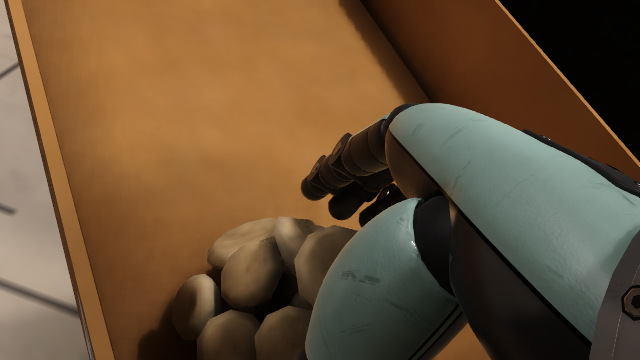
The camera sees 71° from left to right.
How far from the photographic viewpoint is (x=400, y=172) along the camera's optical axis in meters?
0.11

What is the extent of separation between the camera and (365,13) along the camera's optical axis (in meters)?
0.41

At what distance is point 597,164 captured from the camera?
0.08 m

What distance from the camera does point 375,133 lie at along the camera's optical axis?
0.15m

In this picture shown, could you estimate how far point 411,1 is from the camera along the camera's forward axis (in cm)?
37.7

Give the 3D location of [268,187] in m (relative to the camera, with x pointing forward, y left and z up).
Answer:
(0.269, 0.031, -0.005)

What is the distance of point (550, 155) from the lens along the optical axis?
83 millimetres

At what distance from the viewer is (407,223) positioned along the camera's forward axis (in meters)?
0.09

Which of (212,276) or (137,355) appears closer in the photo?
(137,355)

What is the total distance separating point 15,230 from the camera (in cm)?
97.2

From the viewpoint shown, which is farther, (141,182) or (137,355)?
(141,182)

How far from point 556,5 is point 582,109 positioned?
1.291ft

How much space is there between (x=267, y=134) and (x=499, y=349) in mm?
238

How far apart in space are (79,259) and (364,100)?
0.26m

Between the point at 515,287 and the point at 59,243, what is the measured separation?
1.10 m

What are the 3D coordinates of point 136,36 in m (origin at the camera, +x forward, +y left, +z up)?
(0.298, 0.122, 0.095)

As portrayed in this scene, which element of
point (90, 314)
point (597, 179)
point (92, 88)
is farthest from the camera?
point (92, 88)

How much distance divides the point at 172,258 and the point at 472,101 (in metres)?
0.25

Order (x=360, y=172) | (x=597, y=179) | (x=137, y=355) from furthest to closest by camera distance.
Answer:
1. (x=137, y=355)
2. (x=360, y=172)
3. (x=597, y=179)

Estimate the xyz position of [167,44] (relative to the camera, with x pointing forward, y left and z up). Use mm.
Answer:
(304, 104, 92)

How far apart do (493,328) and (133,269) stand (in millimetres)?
188

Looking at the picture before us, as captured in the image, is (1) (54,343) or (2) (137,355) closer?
(2) (137,355)

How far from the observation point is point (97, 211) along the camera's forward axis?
8.84 inches
